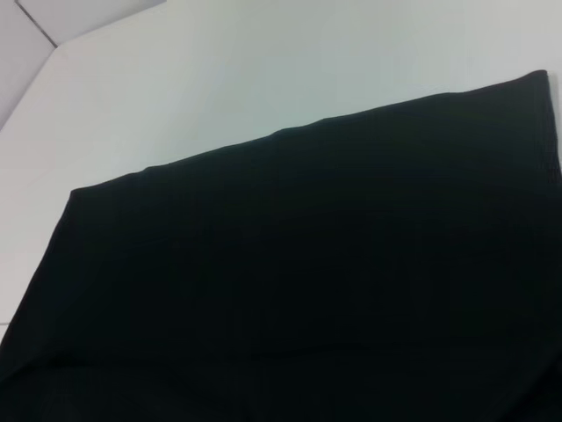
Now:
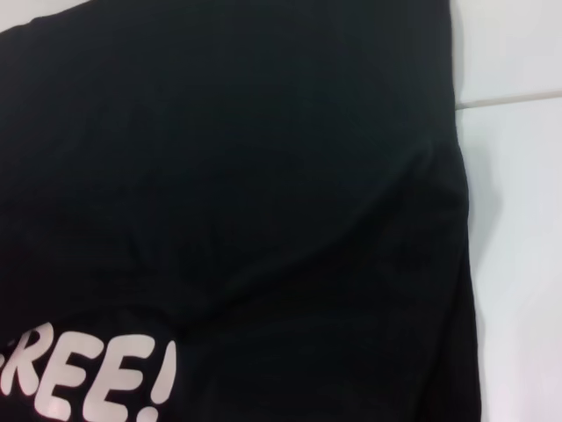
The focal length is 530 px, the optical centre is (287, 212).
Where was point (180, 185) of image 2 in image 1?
[298, 351]
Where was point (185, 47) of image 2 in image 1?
[292, 206]
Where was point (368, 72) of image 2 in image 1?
[488, 240]
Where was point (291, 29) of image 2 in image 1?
[399, 192]
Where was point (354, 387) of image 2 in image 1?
out of view
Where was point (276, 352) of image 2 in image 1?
out of view
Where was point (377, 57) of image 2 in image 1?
[495, 225]
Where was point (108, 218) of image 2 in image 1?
[225, 384]
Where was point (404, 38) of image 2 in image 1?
[522, 206]
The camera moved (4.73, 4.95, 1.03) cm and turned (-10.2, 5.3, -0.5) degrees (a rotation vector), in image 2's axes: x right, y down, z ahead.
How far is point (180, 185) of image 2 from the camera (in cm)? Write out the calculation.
Same point in image 1: (298, 351)
Lens distortion: small
Without the rotation = (298, 351) rotated by (10.2, -5.3, 0.5) degrees = (248, 254)
Parallax in y = 254 - 185 = 69 px
Pixels from centre = 254 - 212 = 42 px
Depth = (focal length · move down - pixels from centre · move ahead) / parallax = (530 · 4.95 - 42 · 1.03) / 69 = (2623.5 - 43.26) / 69 = 2580.24 / 69 = 37.4 cm
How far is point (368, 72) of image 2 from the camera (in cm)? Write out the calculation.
Same point in image 1: (488, 240)
Lens distortion: small
Without the rotation = (488, 240) rotated by (10.2, -5.3, 0.5) degrees = (435, 147)
Parallax in y = 147 - 72 = 75 px
Pixels from centre = 147 - 212 = -65 px
Depth = (focal length · move down - pixels from centre · move ahead) / parallax = (530 · 4.95 - (-65) · 1.03) / 75 = (2623.5 - (-66.95)) / 75 = 2690.45 / 75 = 35.9 cm
